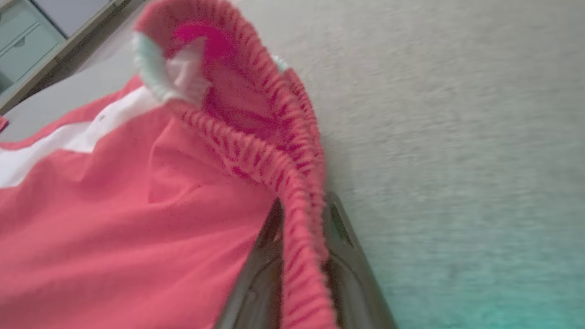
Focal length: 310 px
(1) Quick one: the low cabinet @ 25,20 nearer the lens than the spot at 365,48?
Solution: No
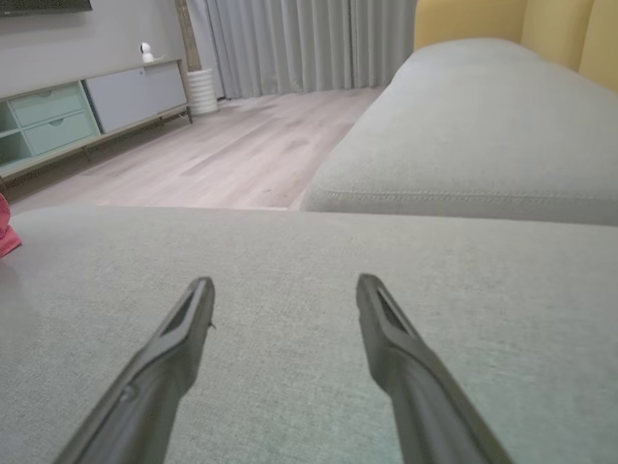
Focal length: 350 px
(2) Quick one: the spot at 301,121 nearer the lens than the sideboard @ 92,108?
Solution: No
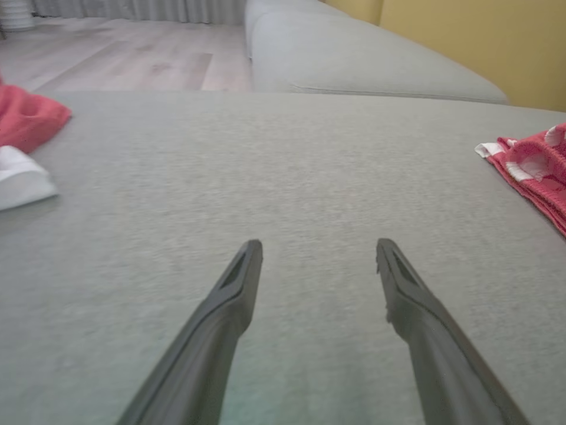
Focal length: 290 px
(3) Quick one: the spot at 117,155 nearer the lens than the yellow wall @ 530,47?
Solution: Yes
